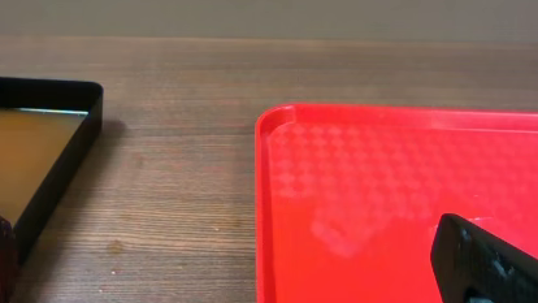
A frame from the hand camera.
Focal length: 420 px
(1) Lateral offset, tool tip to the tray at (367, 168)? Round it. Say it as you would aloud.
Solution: Right thirteen centimetres
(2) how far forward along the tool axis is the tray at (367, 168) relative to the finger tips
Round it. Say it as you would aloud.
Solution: Twenty-three centimetres
